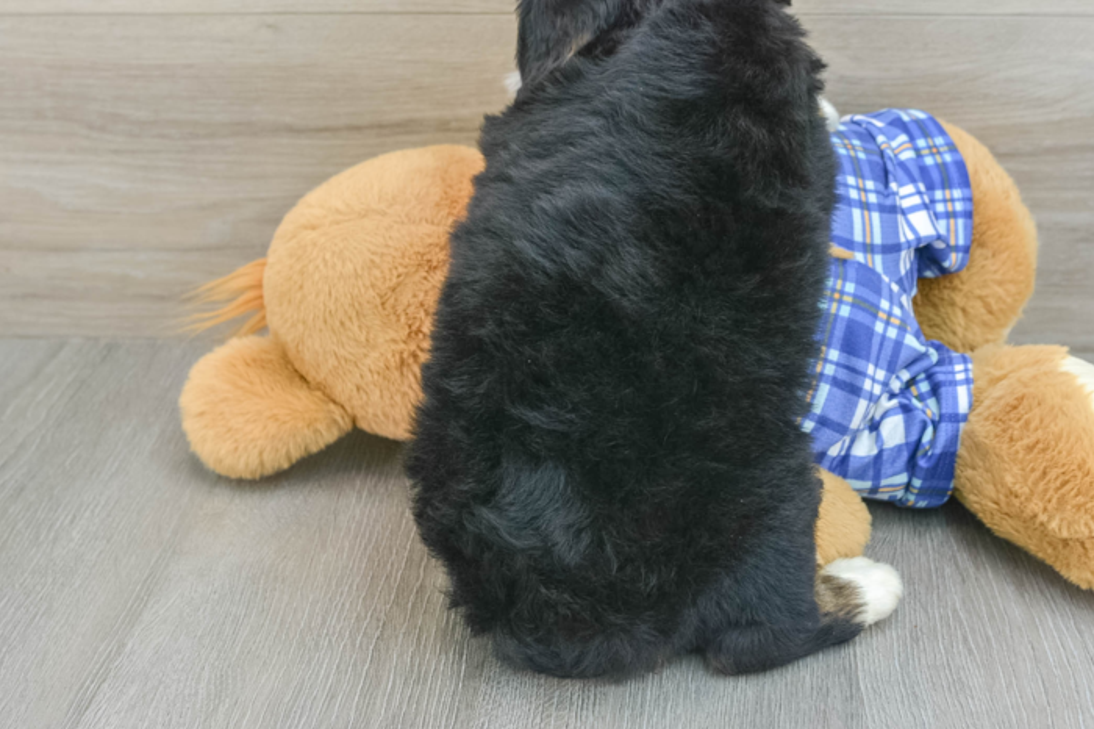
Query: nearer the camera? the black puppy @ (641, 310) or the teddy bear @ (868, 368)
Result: The black puppy
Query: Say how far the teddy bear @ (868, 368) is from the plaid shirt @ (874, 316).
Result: 2.1 cm
